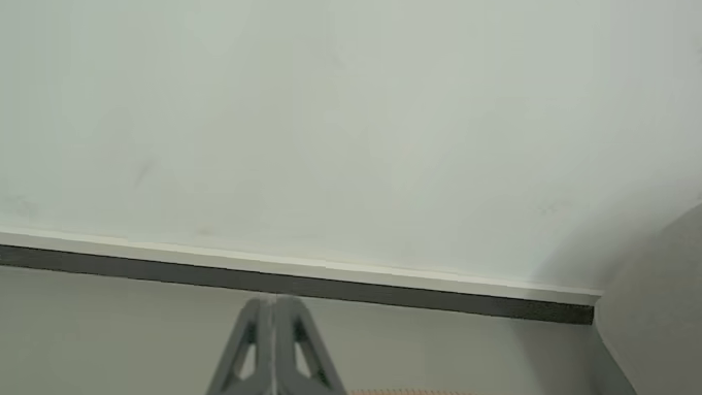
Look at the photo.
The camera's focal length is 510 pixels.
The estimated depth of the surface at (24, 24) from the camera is 536 mm.
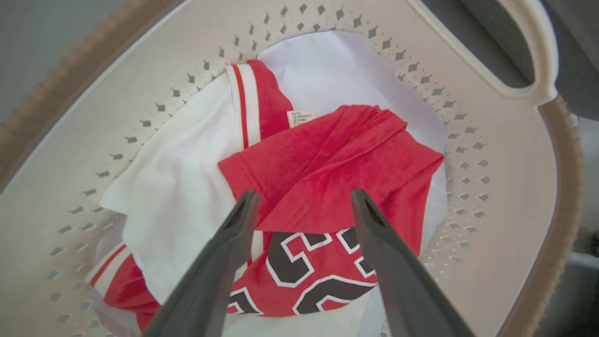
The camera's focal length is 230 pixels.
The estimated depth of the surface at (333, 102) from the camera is 191 mm.
